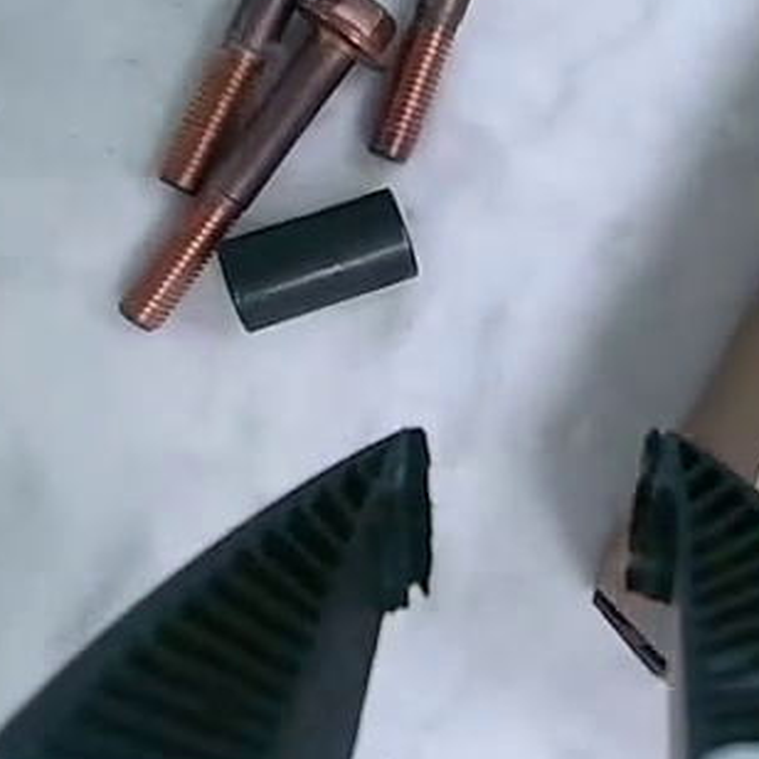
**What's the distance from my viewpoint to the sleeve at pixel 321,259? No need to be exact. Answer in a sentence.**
It's 8 inches away.

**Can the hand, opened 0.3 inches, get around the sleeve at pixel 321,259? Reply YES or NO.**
NO

